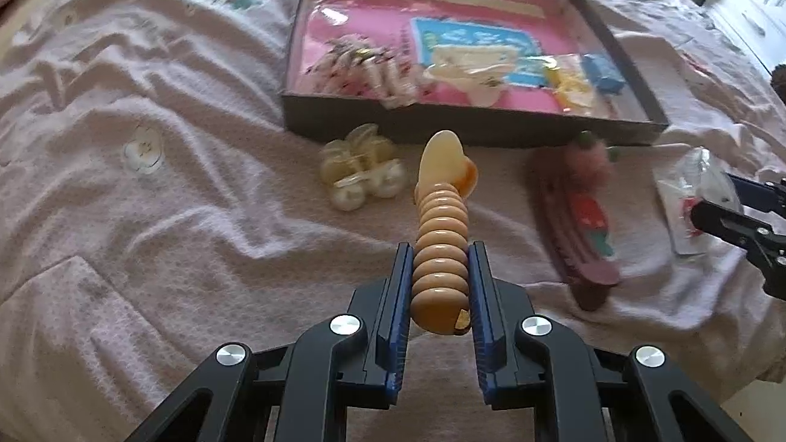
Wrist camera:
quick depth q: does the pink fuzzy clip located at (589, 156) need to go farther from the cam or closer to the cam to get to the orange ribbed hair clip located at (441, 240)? closer
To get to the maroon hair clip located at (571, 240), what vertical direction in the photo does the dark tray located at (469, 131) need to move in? down
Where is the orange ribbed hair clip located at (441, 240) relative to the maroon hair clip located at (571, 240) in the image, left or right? left
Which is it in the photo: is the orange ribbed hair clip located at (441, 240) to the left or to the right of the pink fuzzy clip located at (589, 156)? left
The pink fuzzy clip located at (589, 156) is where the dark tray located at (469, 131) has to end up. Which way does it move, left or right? right
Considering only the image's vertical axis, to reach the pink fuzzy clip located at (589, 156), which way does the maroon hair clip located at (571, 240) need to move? up
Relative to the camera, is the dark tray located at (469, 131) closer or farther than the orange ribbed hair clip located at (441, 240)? farther
